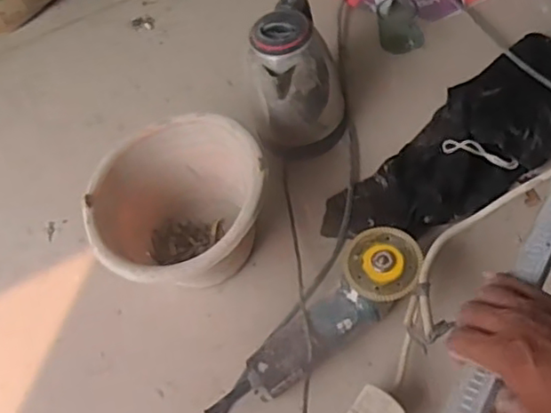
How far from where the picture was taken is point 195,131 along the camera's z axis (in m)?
0.892

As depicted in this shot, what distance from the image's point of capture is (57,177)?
1.072m

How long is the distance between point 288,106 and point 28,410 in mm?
555

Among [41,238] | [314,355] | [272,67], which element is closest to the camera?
[314,355]

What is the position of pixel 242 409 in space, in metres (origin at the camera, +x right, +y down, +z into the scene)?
(-0.042, 0.250, 0.818)

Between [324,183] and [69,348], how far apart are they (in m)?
0.446

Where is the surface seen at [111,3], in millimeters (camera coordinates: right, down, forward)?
(-362, -450, 1298)

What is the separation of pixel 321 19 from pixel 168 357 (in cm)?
67.7

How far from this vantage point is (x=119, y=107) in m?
1.139

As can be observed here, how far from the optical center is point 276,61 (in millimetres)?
860

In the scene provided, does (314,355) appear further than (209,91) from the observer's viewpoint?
No

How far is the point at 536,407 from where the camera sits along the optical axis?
0.427 meters

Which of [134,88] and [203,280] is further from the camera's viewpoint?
[134,88]

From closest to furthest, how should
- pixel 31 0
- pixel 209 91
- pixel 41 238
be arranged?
pixel 41 238
pixel 209 91
pixel 31 0

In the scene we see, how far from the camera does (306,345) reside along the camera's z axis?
2.585 feet

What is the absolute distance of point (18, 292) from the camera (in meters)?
0.973

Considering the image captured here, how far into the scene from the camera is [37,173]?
108.7cm

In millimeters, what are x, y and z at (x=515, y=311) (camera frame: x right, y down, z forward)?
(170, 72, 449)

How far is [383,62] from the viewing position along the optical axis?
1130 millimetres

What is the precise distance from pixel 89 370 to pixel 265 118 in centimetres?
44.2

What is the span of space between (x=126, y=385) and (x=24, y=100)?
2.066 ft

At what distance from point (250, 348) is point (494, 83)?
559 mm
